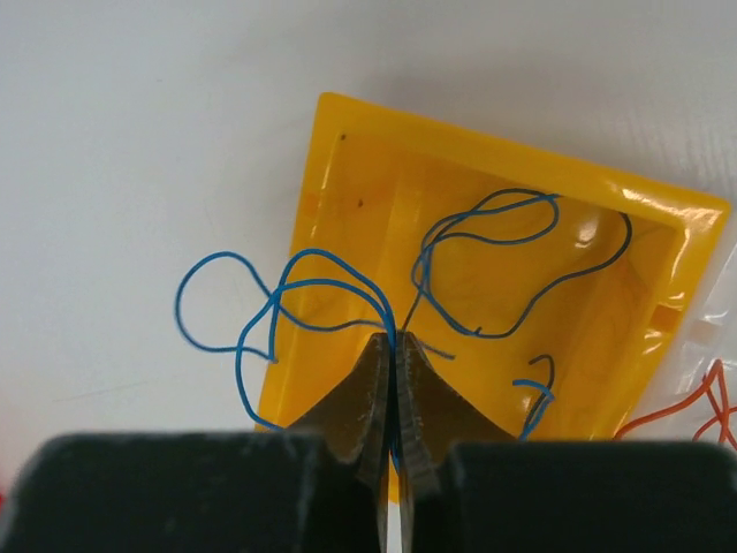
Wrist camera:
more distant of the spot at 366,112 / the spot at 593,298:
spot at 593,298
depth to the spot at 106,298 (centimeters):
31.4
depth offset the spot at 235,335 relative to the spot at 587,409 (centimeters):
13.2
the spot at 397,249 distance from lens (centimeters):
23.6
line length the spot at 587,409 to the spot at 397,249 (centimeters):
11.3
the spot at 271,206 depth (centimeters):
25.8
